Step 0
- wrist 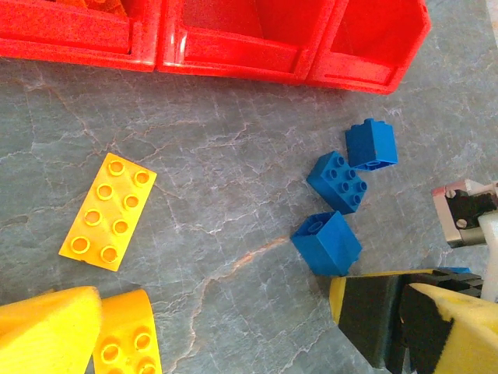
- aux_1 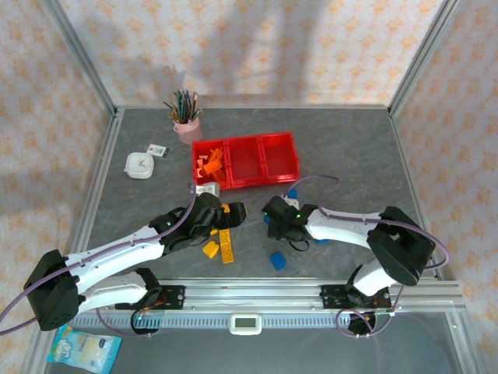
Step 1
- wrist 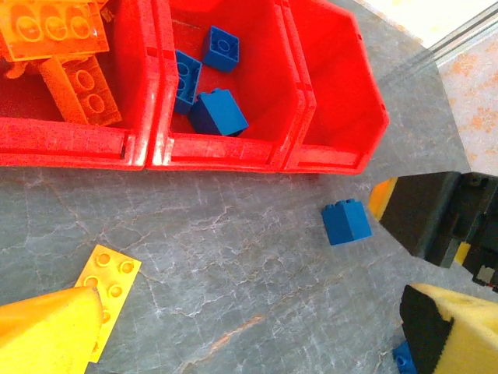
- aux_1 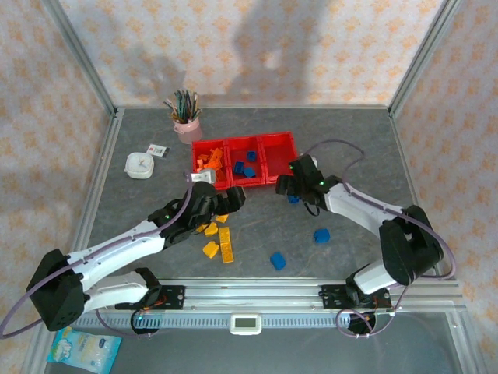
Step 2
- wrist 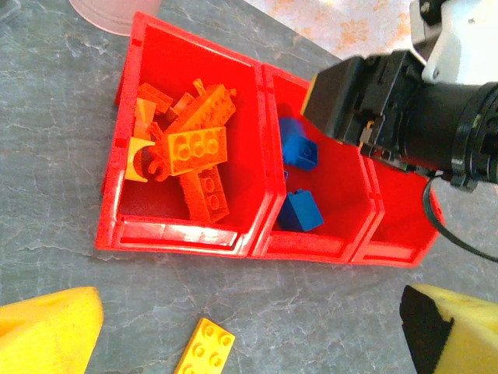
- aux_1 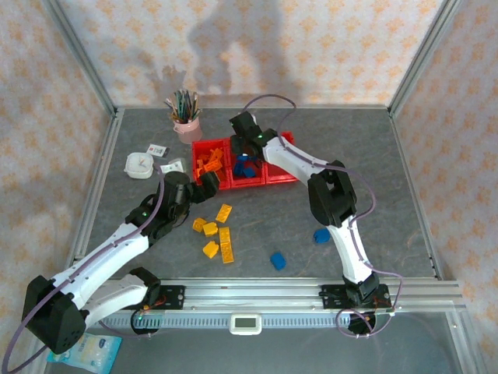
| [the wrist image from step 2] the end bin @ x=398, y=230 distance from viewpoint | 40 cm. |
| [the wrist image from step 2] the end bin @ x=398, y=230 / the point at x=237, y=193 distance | 24 cm. |
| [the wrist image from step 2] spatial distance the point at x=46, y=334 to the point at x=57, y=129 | 23 cm. |
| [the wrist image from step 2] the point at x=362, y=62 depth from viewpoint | 21 cm. |
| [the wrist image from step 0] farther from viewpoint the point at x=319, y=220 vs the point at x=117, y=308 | The point at x=319, y=220. |
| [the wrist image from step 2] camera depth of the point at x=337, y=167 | 34 cm. |
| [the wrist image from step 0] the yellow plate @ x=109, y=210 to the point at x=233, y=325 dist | 11 cm. |
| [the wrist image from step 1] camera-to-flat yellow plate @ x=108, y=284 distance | 20 cm. |
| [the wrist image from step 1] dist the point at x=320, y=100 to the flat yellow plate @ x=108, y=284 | 31 cm. |
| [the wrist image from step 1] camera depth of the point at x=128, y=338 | 20 cm. |
